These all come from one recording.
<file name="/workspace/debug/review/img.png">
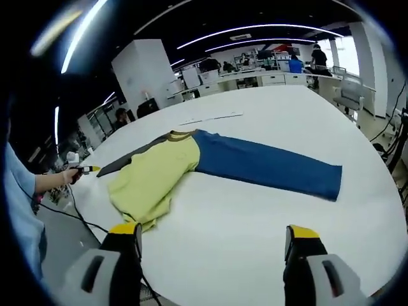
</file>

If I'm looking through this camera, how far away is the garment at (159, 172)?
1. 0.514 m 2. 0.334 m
2
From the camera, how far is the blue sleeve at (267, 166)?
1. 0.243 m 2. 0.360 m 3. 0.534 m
1
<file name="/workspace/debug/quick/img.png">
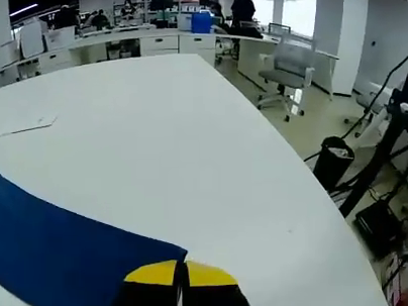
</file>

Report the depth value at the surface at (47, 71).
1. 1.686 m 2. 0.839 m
1
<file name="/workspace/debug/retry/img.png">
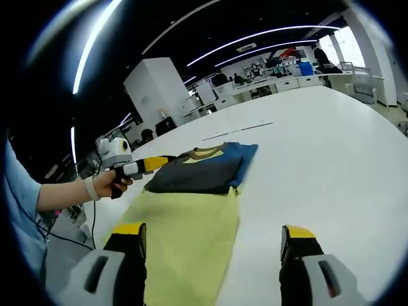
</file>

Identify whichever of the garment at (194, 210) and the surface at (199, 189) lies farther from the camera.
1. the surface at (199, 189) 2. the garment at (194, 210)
1
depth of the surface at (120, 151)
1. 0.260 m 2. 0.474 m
1
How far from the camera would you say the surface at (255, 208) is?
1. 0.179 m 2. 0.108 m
1
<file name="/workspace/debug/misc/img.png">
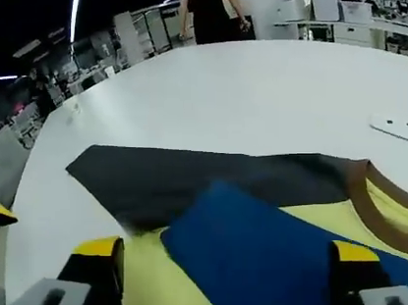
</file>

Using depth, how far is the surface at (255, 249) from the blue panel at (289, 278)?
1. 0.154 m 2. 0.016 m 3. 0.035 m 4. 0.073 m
3
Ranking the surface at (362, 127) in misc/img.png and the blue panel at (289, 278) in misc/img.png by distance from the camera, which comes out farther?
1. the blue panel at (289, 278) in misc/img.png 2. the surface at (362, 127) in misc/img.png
2
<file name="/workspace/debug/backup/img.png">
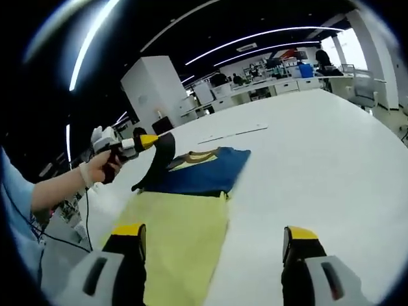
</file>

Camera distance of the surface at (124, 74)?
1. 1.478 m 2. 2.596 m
2
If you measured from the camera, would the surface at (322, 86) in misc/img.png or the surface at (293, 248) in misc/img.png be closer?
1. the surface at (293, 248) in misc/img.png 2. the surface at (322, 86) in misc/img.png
1
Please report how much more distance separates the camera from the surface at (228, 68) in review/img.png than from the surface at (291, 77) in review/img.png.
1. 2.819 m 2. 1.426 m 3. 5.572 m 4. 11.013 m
1
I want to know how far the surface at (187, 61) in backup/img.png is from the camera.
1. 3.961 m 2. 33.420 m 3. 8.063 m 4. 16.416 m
1
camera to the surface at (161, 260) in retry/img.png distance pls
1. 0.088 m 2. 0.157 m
2
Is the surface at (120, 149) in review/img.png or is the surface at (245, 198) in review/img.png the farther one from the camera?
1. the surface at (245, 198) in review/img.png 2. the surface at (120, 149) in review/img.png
2
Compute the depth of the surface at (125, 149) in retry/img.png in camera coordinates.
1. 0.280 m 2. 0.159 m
1
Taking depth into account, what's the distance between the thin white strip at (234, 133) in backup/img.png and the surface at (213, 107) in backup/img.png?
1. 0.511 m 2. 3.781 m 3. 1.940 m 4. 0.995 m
3
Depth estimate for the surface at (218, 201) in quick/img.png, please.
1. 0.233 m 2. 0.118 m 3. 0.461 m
1
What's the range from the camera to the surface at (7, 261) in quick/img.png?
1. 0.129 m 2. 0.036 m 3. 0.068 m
1
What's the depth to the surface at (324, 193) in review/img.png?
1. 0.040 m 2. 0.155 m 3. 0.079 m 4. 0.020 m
2
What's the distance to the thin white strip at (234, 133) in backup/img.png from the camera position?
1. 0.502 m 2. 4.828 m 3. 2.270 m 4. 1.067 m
1
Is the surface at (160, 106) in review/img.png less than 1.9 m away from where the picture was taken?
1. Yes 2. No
2
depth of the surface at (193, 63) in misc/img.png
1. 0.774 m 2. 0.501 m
1
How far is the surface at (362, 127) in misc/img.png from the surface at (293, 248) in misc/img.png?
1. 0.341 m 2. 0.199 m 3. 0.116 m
2
